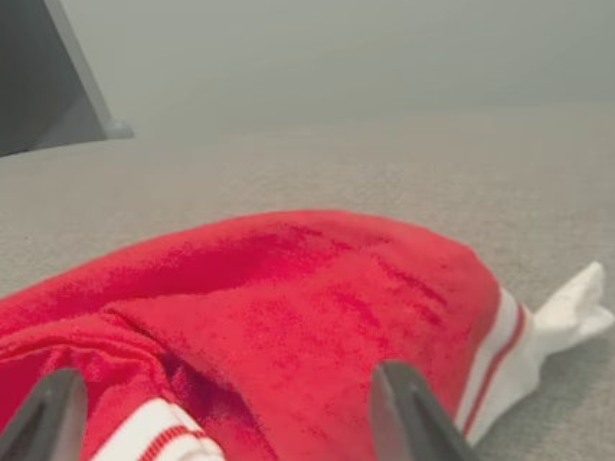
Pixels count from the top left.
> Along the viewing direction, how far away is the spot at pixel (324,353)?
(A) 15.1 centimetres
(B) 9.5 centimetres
A
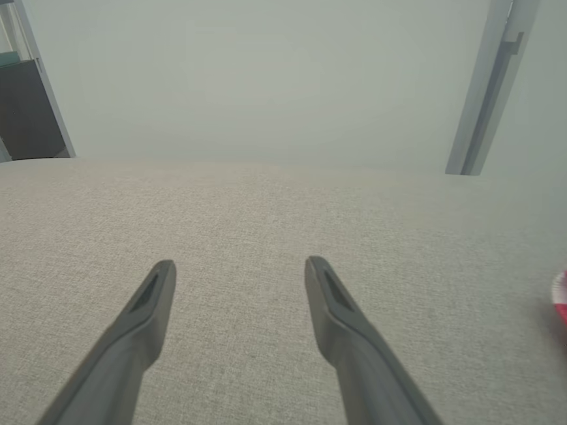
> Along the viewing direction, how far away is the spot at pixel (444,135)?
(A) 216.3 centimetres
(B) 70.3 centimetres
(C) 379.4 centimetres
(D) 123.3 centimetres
B
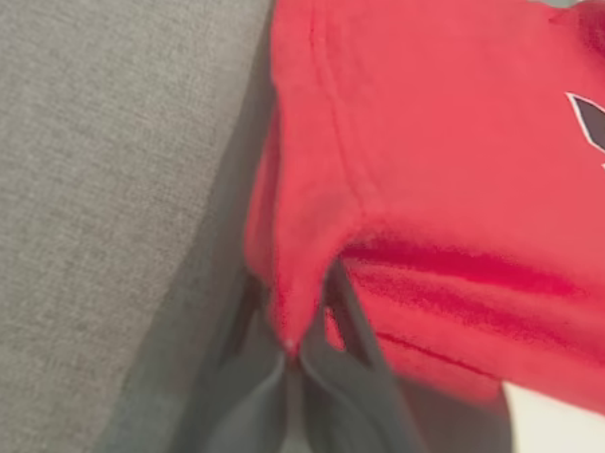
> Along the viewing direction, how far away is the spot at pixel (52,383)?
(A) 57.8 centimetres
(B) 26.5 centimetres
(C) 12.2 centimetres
C
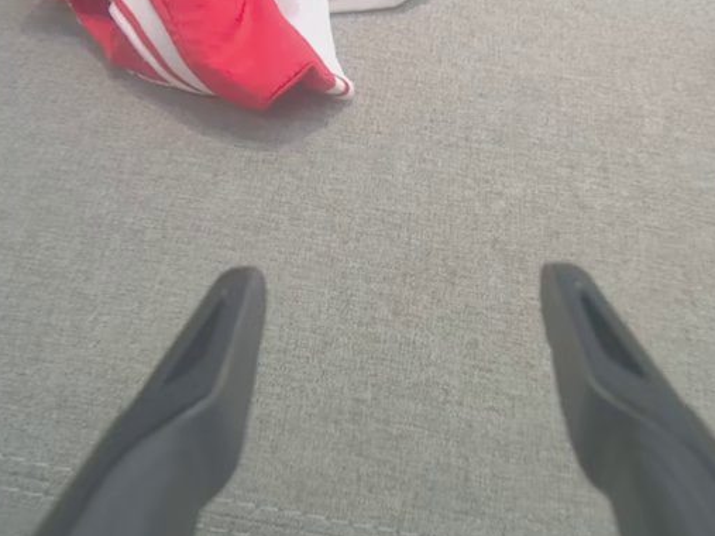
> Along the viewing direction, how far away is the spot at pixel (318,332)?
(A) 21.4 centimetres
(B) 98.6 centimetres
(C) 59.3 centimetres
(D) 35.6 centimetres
A
